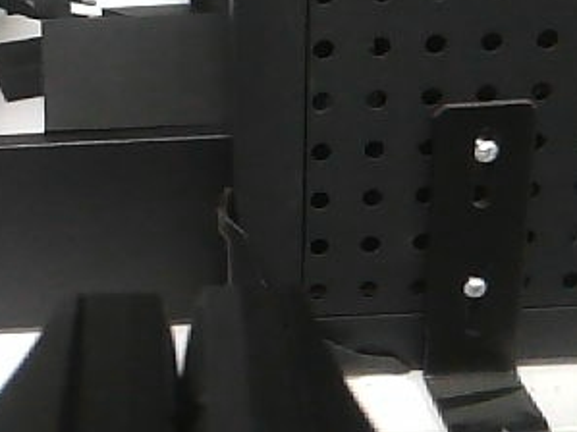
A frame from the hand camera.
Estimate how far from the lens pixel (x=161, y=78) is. 12.4 in
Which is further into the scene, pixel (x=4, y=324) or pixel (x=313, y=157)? Pixel (x=4, y=324)
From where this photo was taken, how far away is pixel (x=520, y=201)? 11.7 in
